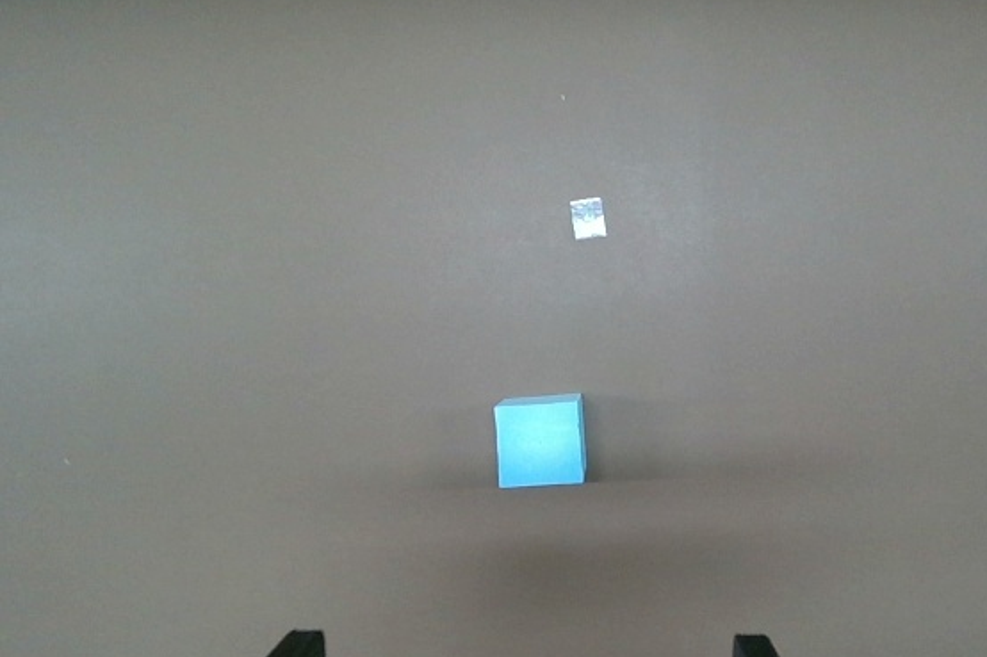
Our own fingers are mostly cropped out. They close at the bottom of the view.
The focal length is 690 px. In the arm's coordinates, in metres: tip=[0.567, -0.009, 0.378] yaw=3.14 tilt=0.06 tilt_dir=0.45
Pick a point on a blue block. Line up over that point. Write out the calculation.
Blue block: at (540, 431)
Spot straight below the gripper: (591, 407)
Error right in the picture ~ -0.033 m
Error up in the picture ~ -0.007 m
Picture right, in the arm's axes = (cos(yaw), sin(yaw)) = (cos(3.14), sin(3.14)) = (-1.000, 0.002)
Picture up, in the arm's axes = (-sin(yaw), cos(yaw)) = (-0.002, -1.000)
Move = error right * picture right + error up * picture up = -0.033 * (-1.000, 0.002) + (-0.007) * (-0.002, -1.000) = (0.033, 0.007) m
New position = tip + move = (0.567, -0.009) + (0.033, 0.007) = (0.600, -0.002) m
Distance to move = sqrt(0.033**2 + 0.007**2) = 0.034 m
Lined up to begin with (within 0.02 m)? 0.034 >= 0.02, so no
